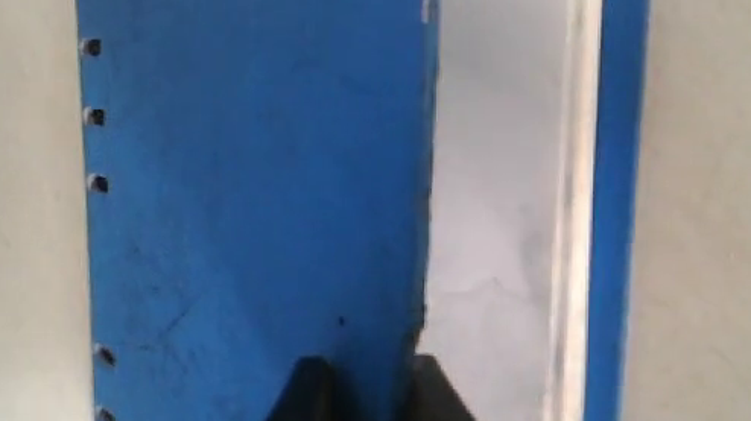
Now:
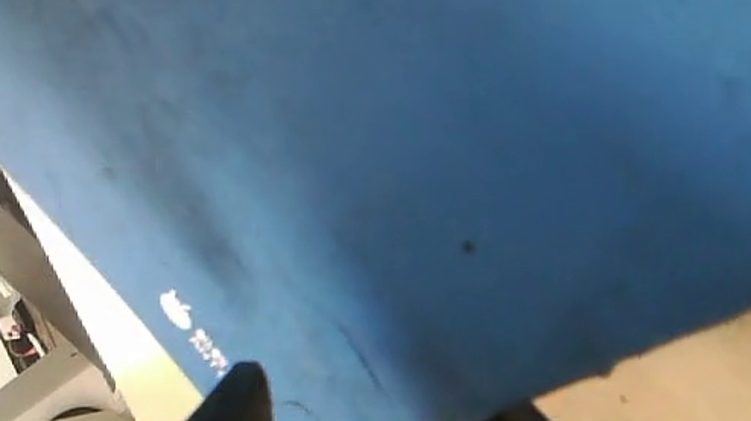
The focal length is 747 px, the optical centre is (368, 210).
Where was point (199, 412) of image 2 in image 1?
on the gripper
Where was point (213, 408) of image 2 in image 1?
on the gripper
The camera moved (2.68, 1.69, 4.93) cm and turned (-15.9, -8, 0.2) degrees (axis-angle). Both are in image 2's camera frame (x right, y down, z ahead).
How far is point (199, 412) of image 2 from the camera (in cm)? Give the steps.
Same point in image 1: it moves with the camera, so can't triangulate
Depth by eye ~ 9.8 cm
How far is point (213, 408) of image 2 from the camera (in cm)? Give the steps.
Same point in image 1: it moves with the camera, so can't triangulate
Depth by eye ~ 9.8 cm
